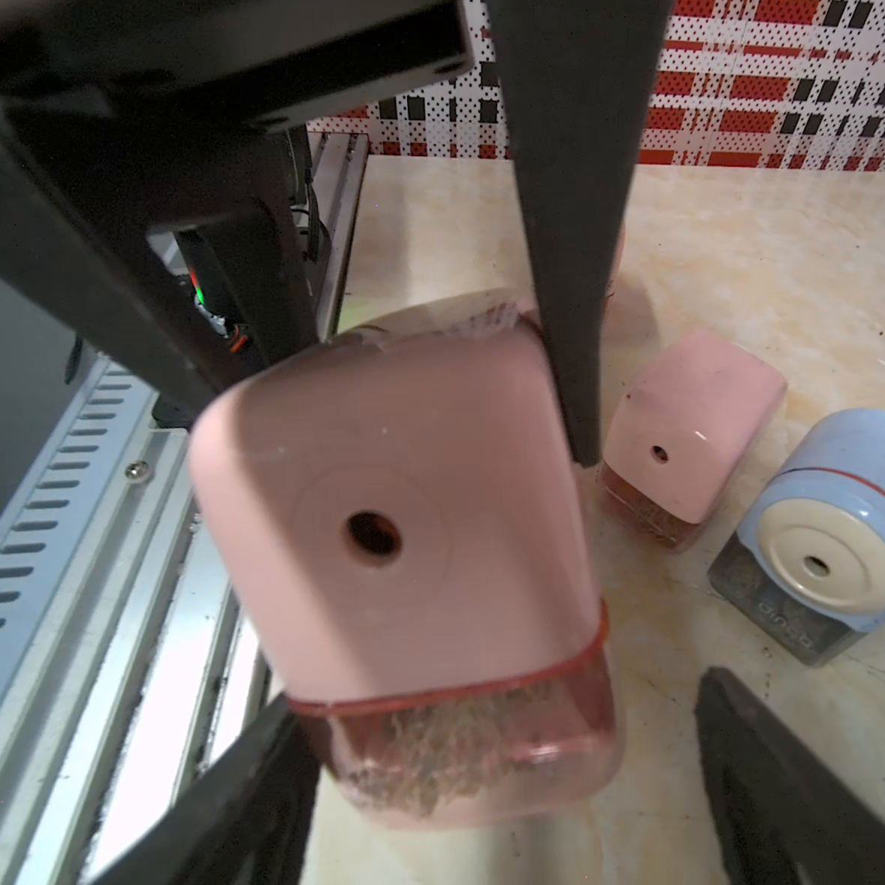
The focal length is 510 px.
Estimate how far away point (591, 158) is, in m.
0.06
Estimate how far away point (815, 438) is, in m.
0.21
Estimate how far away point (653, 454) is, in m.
0.22
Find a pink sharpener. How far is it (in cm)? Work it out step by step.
Position in the image: (696, 407)
Edges: (623, 398), (736, 467)
Size in pixels = sqrt((736 - 623)^2 + (467 - 398)^2) = 132 px
Actual size ≈ 5.2 cm
Distance from the camera = focal length * actual size / size in pixels = 510 * 5.2 / 132 = 20.1 cm
